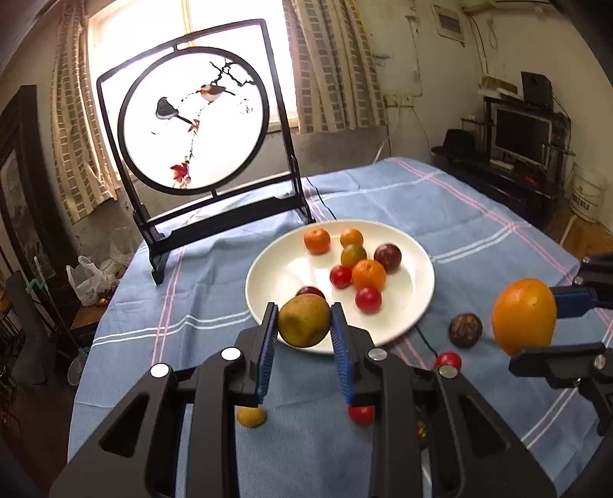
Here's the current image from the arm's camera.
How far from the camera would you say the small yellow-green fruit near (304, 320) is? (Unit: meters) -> 0.106 meters
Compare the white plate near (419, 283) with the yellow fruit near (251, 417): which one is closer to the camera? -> the yellow fruit
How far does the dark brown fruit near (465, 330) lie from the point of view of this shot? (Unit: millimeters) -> 206 millimeters
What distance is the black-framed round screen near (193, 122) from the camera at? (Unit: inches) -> 14.0 inches
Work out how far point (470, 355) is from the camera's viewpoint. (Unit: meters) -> 0.196 meters
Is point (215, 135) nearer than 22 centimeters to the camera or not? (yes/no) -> no
